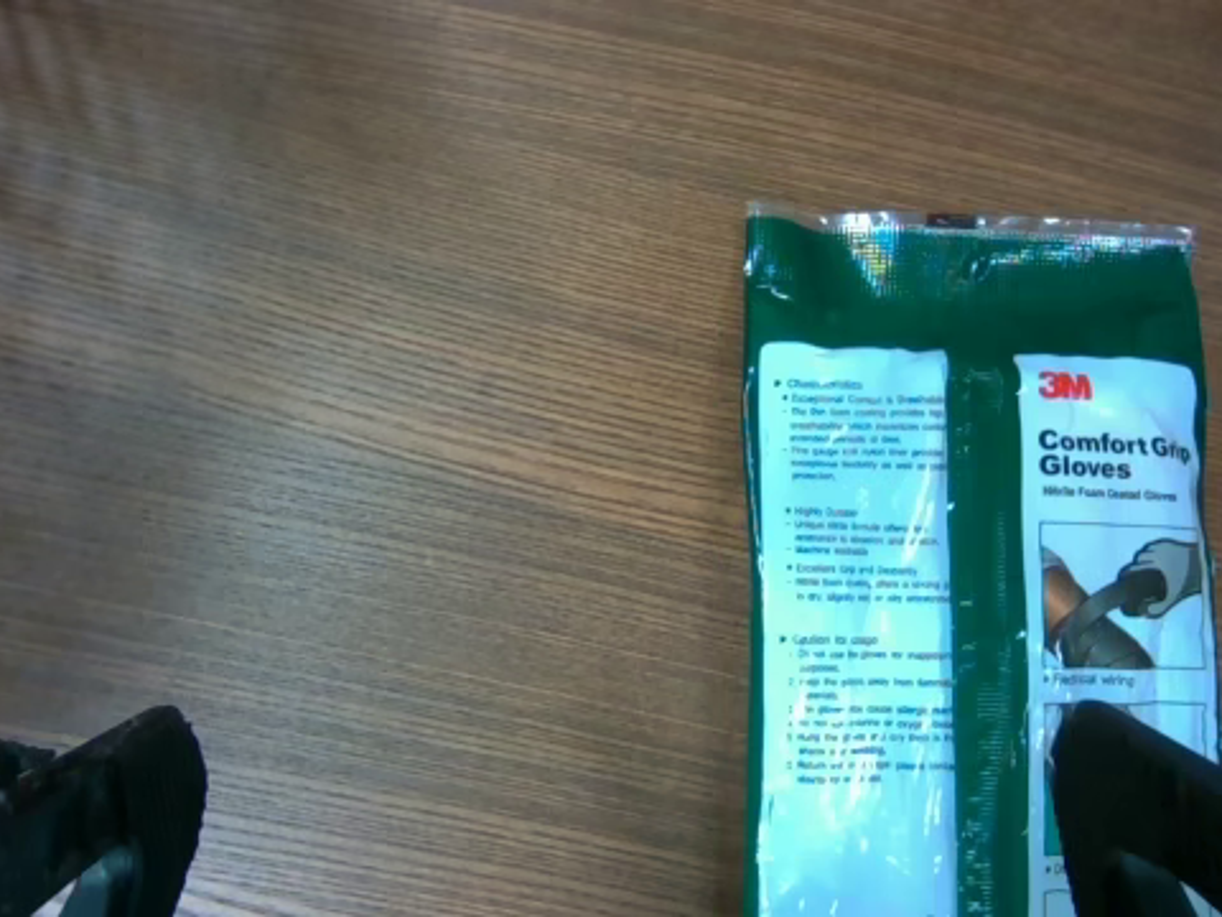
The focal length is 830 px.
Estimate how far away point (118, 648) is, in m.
0.223
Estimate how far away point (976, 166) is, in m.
0.252
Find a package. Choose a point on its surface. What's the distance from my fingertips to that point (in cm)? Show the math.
Where the fingertips would meet: pixel (626, 753), depth ≈ 9.5 cm
Package: pixel (973, 345), depth ≈ 23.5 cm
Forward = object depth - fingertip depth = 23.5 - 9.5 = 14.0 cm
Right of the fingertips ≈ 9.8 cm
Down from the fingertips ≈ -6.7 cm
Total distance = √(forward² + right² + down²) = √(14.0² + 9.8² + (-6.7)²) = 18.4 cm
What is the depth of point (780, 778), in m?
0.212
